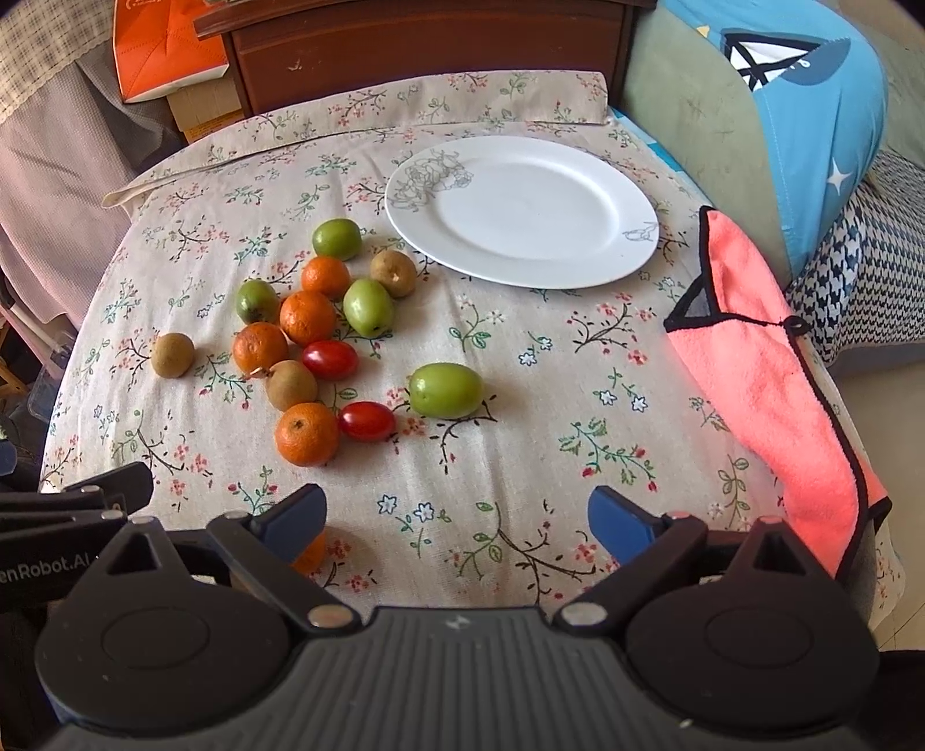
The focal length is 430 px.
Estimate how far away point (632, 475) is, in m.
0.20
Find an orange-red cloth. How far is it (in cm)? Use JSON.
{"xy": [733, 330], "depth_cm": 21.6}
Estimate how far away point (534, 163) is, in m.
0.33
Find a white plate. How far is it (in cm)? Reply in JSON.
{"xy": [509, 209], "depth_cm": 29.6}
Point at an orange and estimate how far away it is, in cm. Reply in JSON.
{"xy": [306, 428], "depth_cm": 18.7}
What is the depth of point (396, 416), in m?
0.21
